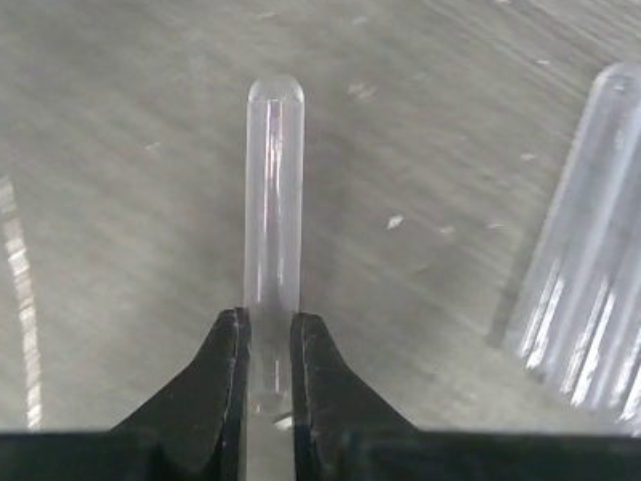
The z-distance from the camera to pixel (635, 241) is sixteen centimetres.
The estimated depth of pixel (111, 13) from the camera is sixteen centimetres.
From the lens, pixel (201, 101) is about sixteen centimetres away.
